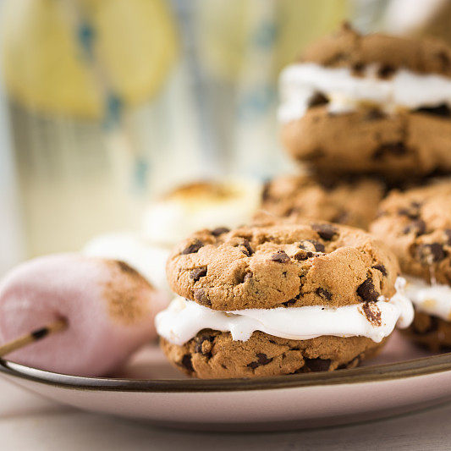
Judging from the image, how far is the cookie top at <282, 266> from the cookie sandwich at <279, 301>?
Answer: 0.9 cm
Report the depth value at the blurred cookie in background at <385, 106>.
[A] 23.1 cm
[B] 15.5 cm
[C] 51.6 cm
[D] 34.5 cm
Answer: [D] 34.5 cm
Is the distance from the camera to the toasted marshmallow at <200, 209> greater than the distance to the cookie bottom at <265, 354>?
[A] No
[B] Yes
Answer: [B] Yes
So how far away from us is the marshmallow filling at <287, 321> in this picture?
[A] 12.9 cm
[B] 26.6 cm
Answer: [B] 26.6 cm
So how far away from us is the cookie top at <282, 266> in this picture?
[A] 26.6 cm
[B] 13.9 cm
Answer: [A] 26.6 cm
